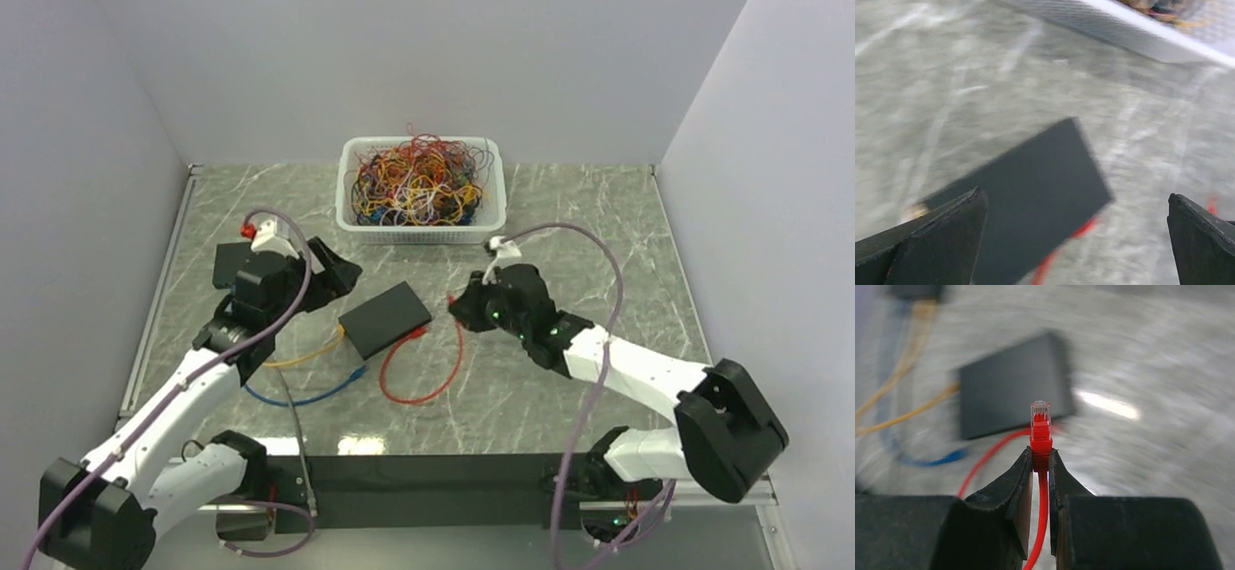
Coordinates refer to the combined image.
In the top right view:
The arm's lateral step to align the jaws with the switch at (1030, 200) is 1.9 inches left.
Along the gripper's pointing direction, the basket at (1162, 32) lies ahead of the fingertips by 8.3 inches.
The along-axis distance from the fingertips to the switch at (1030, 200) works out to 3.3 inches.
